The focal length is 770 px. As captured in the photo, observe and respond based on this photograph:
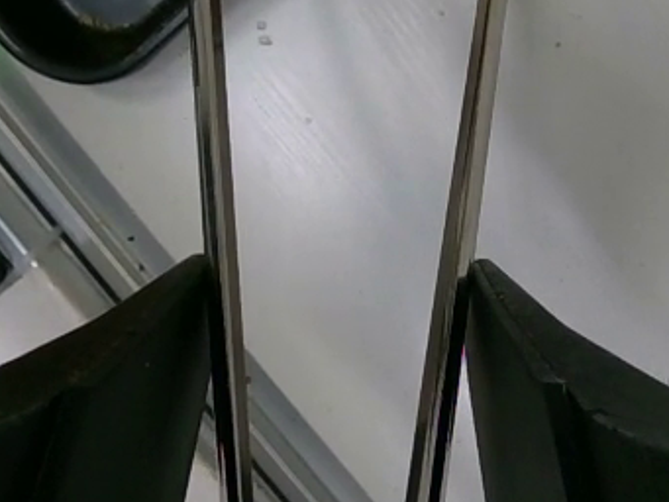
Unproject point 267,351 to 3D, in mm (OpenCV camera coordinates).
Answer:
(-25, 37, 293)

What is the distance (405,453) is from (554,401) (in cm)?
21.9

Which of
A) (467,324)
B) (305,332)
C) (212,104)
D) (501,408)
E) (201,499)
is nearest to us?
(501,408)

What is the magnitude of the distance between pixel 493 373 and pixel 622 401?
0.117 feet

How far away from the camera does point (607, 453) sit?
61 mm

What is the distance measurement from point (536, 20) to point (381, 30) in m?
0.048

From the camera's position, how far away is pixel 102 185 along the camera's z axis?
0.289 meters

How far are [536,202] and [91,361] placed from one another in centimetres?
18.0

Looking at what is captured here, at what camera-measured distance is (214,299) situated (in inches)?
5.79

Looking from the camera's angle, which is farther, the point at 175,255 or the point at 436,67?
the point at 175,255

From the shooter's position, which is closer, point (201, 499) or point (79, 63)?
point (79, 63)

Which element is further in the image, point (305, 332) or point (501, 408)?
point (305, 332)

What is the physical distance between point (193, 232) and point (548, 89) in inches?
5.32

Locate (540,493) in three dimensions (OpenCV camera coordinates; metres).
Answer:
(0.022, 0.026, 0.084)

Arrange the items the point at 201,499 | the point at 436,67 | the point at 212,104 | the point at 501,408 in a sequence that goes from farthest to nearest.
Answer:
the point at 201,499 > the point at 212,104 > the point at 436,67 > the point at 501,408

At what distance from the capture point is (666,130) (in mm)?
226

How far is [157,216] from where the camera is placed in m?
0.285

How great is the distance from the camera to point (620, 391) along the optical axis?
0.083m

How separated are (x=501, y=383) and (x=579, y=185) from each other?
0.147m

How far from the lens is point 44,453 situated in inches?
2.97

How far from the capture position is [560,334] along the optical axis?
0.334 ft

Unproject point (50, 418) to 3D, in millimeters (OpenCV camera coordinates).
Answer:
(-28, 16, 78)

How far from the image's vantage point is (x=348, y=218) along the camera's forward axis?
10.42 inches
